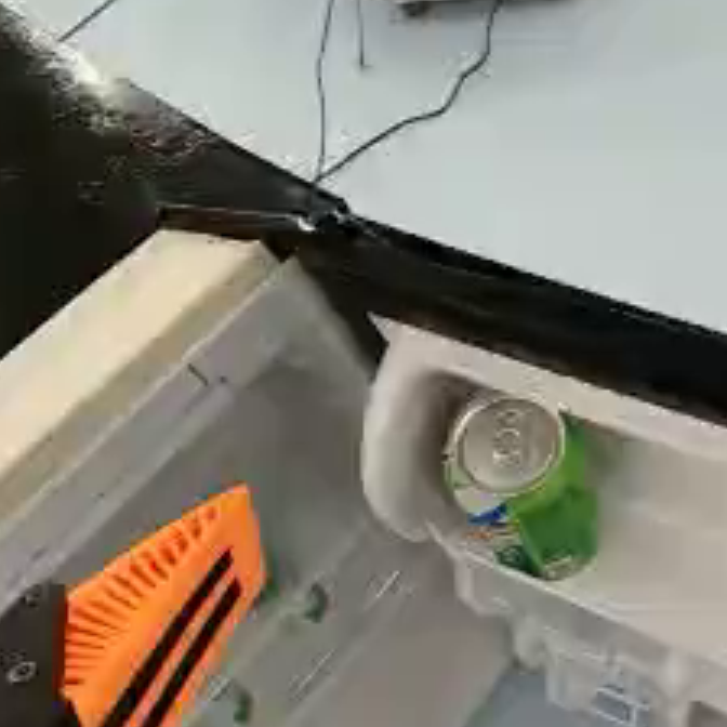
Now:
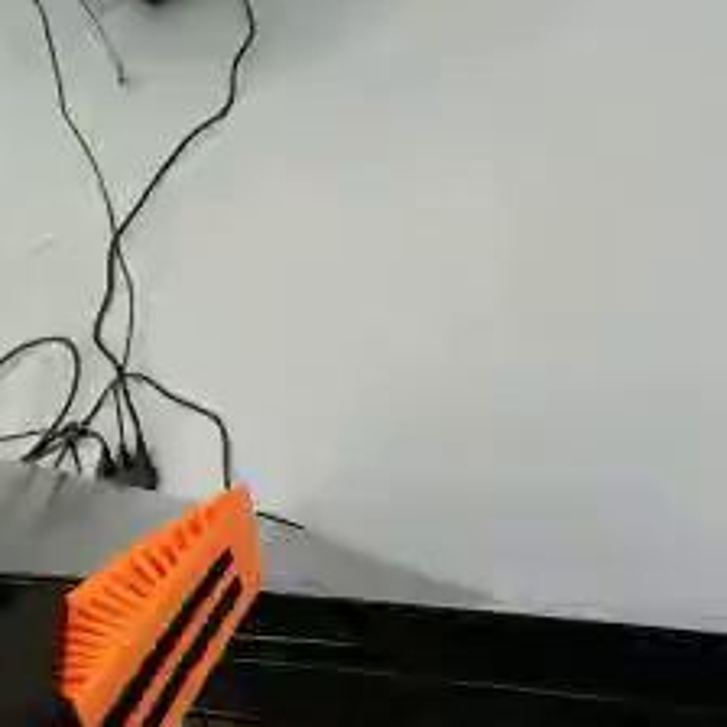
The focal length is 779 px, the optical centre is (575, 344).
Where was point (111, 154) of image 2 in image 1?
[336, 115]
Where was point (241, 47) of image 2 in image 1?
[470, 67]
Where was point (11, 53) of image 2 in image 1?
[275, 16]
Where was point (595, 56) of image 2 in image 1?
out of view
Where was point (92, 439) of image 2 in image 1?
hidden
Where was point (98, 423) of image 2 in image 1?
hidden
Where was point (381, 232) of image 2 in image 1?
[544, 249]
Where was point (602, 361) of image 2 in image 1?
hidden
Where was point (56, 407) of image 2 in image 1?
hidden
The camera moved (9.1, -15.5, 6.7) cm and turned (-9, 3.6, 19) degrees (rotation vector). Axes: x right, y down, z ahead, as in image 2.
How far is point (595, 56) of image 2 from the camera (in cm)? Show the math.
Same point in image 1: out of view, so can't triangulate
Depth ≈ 130.3 cm
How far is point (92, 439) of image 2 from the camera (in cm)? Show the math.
Same point in image 1: hidden, so can't triangulate
Depth ≈ 126.6 cm
